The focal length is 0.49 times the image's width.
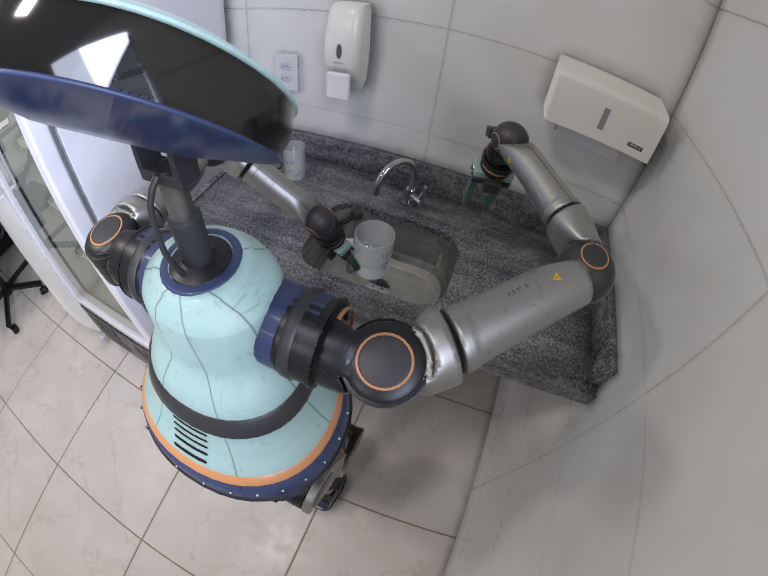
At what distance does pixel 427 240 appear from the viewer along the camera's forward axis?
3.444 ft

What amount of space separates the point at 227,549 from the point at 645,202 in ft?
5.94

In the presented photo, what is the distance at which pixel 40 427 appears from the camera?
1.24m

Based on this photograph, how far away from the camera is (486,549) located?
0.92 m

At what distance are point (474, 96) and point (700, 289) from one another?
2.267 feet

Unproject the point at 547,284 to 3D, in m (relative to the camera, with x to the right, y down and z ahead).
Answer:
(0.194, -0.004, 0.415)

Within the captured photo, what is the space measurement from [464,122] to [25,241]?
1.71 m

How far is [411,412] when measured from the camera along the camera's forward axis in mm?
1586

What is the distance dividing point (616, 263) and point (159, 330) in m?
1.00

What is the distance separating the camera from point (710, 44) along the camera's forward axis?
0.47 m

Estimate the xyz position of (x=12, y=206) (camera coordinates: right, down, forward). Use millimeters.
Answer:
(-1349, -296, 849)

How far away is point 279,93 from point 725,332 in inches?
23.96

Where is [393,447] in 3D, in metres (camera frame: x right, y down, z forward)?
(0.040, 0.675, 1.481)

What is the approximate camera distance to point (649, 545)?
0.34m

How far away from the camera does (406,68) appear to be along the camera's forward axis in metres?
0.85

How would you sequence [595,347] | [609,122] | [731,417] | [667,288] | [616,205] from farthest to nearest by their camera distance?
[616,205]
[595,347]
[609,122]
[667,288]
[731,417]

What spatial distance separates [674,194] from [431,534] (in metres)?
1.42

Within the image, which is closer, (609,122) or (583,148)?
(609,122)

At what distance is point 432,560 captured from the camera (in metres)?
1.19

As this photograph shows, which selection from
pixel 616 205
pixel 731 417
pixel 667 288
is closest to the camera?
pixel 731 417

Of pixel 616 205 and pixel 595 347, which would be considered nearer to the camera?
pixel 595 347

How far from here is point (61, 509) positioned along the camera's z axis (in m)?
1.03

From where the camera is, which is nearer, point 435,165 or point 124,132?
point 124,132
